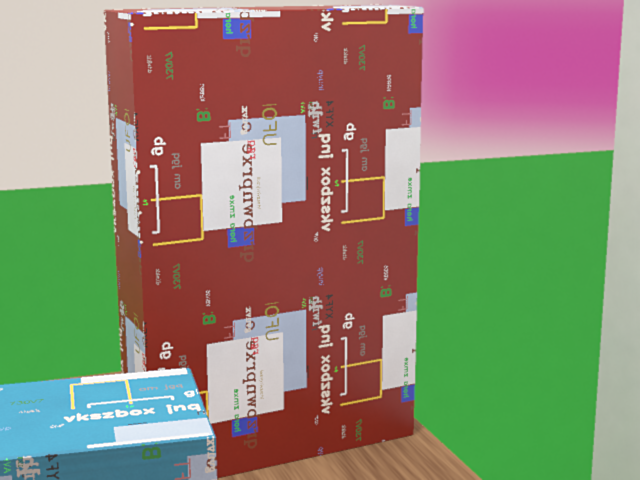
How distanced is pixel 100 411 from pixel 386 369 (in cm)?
34.6

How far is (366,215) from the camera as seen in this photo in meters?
0.662

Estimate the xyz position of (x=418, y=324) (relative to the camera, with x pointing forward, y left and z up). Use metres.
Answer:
(3.014, -0.279, -0.239)

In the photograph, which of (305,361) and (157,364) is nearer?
(157,364)

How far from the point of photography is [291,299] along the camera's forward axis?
651 mm

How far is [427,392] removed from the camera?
253.1 centimetres

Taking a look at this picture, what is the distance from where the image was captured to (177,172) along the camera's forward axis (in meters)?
0.600

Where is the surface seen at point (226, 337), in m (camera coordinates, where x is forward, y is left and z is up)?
(0.637, 0.056, -0.058)

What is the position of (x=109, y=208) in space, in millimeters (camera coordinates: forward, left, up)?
(4471, 884, 132)

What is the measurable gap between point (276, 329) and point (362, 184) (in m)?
0.103

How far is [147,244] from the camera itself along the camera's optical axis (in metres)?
0.601

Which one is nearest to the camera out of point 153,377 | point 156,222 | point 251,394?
point 153,377

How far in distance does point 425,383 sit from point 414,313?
1.925m

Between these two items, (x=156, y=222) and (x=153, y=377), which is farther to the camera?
(x=156, y=222)

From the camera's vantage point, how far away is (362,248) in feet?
2.184

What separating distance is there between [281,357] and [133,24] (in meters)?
0.221

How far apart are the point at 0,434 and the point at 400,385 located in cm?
38.6

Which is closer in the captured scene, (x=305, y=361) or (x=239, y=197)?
(x=239, y=197)

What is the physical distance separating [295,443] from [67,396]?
31.0 cm

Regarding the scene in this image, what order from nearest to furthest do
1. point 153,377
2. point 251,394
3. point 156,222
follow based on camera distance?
point 153,377 < point 156,222 < point 251,394

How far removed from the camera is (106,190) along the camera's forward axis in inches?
190.29

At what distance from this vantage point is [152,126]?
58.7 cm

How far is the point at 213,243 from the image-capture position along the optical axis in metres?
0.619
